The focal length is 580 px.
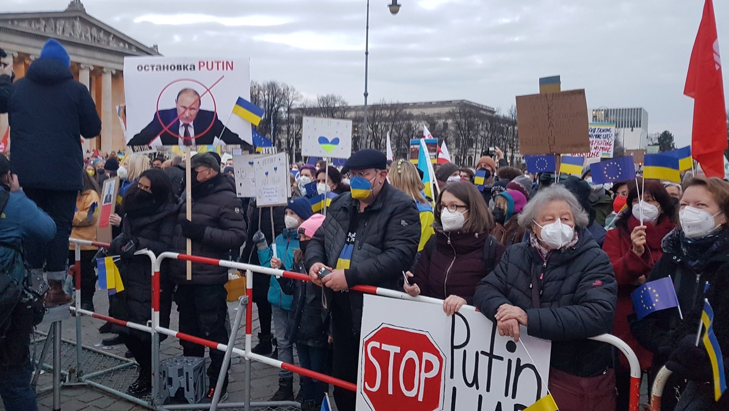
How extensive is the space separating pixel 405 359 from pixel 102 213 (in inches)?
135

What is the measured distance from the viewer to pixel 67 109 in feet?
14.6

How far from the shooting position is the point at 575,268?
10.1ft

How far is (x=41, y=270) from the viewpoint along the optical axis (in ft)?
14.6

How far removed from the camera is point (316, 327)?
449 centimetres

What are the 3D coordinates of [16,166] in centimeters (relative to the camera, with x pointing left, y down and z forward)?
(260, -29, 434)

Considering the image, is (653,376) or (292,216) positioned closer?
(653,376)

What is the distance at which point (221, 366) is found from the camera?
5.11m

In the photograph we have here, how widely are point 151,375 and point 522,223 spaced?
362cm

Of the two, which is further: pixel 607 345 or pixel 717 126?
pixel 717 126

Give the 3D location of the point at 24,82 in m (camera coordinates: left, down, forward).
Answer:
(2.62, -0.94, 4.48)

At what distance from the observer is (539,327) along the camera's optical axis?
9.53 feet

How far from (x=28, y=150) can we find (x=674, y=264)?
14.5 feet

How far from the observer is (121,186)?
7613mm

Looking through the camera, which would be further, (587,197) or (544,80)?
(544,80)

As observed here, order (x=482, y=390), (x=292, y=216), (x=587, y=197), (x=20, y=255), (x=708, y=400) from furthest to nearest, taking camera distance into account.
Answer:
(x=292, y=216)
(x=587, y=197)
(x=20, y=255)
(x=482, y=390)
(x=708, y=400)

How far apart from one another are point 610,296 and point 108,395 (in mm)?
4387

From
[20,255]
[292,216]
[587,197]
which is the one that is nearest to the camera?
[20,255]

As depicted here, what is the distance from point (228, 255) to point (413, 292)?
8.92ft

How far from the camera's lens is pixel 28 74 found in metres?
4.44

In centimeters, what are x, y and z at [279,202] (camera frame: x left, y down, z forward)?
(85, -3, 581)

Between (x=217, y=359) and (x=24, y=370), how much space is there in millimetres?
1692

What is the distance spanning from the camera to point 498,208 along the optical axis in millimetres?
5605
